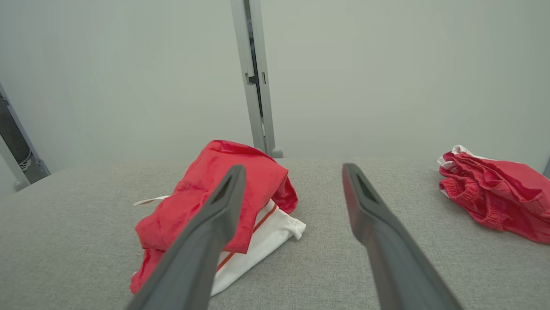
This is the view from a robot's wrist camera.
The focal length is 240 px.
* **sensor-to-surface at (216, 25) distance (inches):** 28.2
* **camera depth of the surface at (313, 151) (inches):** 33.5
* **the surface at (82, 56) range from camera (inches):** 32.1
